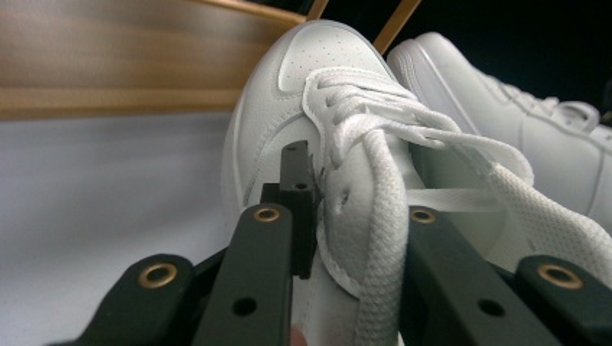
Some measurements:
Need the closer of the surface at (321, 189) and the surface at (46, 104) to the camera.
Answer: the surface at (321, 189)
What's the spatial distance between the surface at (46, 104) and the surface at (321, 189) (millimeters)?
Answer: 209 mm
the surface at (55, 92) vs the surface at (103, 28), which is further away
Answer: the surface at (103, 28)
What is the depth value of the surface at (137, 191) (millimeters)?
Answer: 202 mm
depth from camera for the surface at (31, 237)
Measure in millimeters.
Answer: 158 mm
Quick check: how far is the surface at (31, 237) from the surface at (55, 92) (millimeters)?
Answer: 106 mm
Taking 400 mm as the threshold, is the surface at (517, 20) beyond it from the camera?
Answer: yes
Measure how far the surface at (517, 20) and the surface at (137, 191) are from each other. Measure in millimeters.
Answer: 1263 mm
